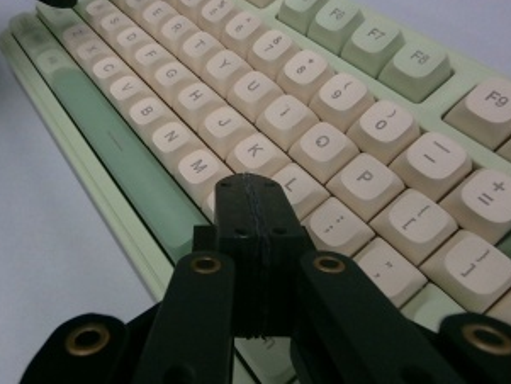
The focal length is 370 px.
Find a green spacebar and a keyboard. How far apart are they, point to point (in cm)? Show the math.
Green spacebar: at (170, 214), depth ≈ 12.9 cm
Keyboard: at (201, 79), depth ≈ 16.6 cm
Difference across the image ≈ 5.8 cm
Depth difference = 16.6 − 12.9 = 3.7 cm
Distance = √(difference across the image² + depth difference²) = √(5.8² + 3.7²) = 6.9 cm
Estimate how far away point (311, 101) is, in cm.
14.0
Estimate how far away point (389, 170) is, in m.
0.12
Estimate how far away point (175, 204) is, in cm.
13.1
